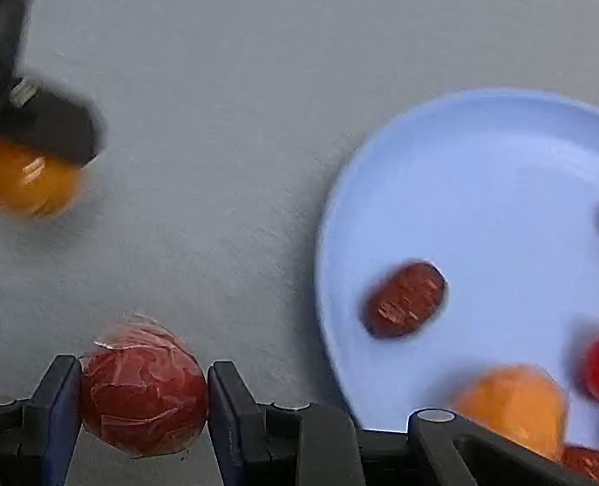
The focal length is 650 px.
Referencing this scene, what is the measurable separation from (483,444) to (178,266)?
176 mm

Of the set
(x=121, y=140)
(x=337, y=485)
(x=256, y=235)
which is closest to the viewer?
(x=337, y=485)

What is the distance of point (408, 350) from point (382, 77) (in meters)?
0.150

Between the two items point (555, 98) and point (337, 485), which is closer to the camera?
point (337, 485)

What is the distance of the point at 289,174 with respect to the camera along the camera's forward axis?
278mm

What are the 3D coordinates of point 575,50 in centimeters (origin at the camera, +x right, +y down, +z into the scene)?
(16.6, -10.7, 34.6)

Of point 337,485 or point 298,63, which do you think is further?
point 298,63

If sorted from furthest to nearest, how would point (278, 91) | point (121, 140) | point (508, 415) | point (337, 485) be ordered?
point (278, 91), point (121, 140), point (508, 415), point (337, 485)

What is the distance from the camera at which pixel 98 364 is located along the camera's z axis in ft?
0.437

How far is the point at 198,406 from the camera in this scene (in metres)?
0.133

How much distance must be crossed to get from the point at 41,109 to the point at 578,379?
205mm

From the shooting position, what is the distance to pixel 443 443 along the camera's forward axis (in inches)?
3.47

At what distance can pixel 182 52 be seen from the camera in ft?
1.058

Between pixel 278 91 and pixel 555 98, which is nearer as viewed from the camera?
pixel 555 98

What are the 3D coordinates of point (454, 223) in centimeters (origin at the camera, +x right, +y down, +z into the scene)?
(6.4, -0.8, 26.3)

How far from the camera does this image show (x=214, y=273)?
0.810 ft

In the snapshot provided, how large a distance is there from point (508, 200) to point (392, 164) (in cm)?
5.5

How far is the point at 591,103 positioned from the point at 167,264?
237 millimetres

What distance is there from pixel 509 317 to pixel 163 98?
7.27 inches

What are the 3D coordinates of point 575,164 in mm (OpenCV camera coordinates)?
(129, -34, 280)

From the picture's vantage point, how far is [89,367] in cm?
13.5

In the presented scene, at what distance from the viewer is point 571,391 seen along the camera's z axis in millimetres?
225

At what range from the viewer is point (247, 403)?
0.115m
